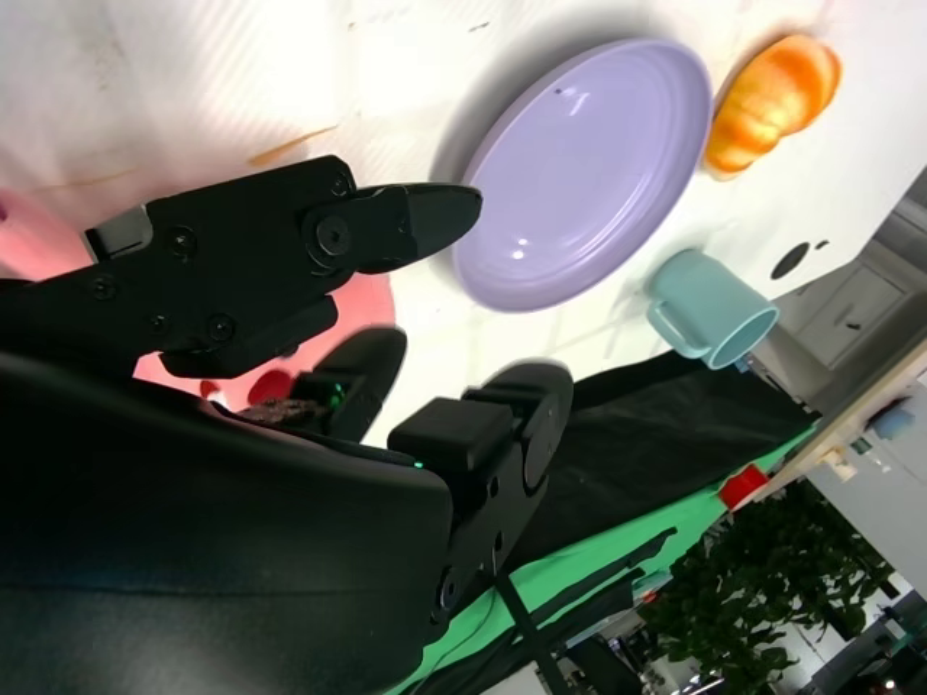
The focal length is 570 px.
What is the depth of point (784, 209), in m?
0.577
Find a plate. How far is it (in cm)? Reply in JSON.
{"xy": [581, 170], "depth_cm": 37.3}
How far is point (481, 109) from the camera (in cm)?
30.9
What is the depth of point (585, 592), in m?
1.062
